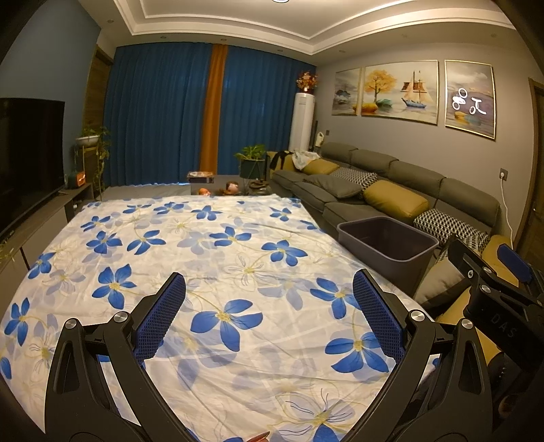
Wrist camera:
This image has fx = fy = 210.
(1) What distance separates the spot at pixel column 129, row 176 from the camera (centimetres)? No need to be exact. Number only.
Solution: 273
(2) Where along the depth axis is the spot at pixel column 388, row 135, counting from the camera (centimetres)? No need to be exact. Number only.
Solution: 206
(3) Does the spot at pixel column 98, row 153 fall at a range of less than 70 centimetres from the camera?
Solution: No.
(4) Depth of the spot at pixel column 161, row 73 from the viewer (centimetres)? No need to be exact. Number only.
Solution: 233
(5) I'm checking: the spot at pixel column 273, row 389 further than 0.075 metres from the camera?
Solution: Yes.
